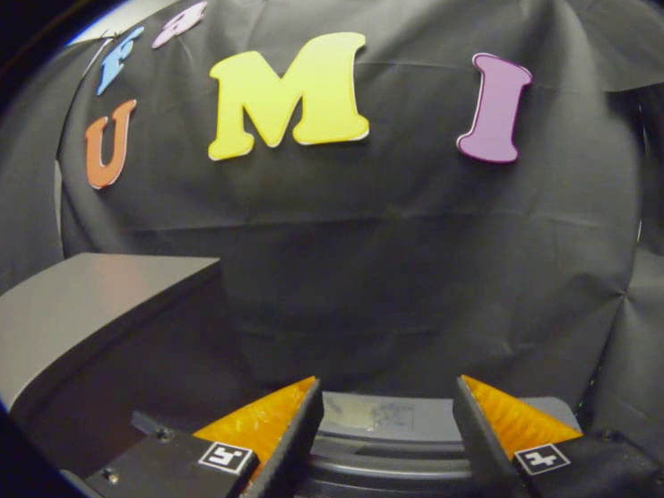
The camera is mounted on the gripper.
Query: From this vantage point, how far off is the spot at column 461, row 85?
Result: The spot at column 461, row 85 is at a depth of 42.8 centimetres.
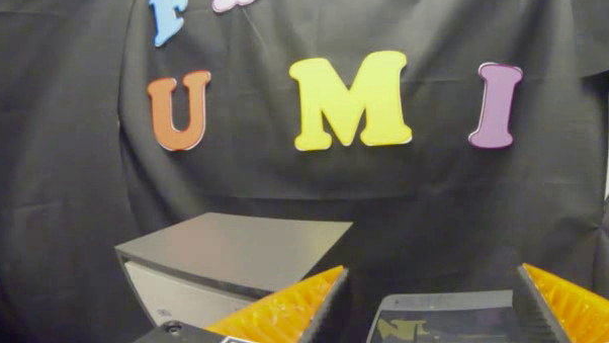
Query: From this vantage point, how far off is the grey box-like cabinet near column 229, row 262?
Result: The grey box-like cabinet near column 229, row 262 is at a depth of 47.2 centimetres.
